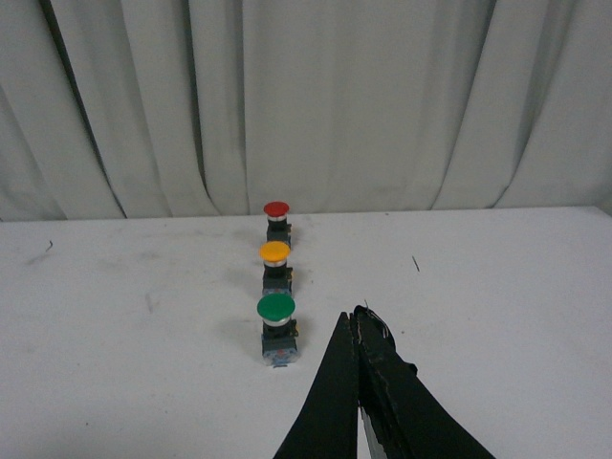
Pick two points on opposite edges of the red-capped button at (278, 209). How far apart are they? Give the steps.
Actual size: about 3.6 cm
Edges: (264, 209), (288, 209)
Size in pixels = 288 - 264 = 24 px
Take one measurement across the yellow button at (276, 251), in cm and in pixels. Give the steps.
Actual size: about 3.8 cm
Edges: (259, 251), (290, 251)
Size in pixels = 290 - 259 = 31 px
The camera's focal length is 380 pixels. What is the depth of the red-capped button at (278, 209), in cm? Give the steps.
Depth = focal length * actual size / size in pixels = 380 * 3.6 / 24 = 57.0 cm
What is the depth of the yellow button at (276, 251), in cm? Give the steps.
Depth = focal length * actual size / size in pixels = 380 * 3.8 / 31 = 46.6 cm
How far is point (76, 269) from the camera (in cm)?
57.2
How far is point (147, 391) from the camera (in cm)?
38.7
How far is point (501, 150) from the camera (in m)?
0.618
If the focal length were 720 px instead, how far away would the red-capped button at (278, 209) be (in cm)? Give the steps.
Depth = focal length * actual size / size in pixels = 720 * 3.6 / 24 = 108.0 cm
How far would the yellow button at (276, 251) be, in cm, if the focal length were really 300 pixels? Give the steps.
Depth = focal length * actual size / size in pixels = 300 * 3.8 / 31 = 36.8 cm
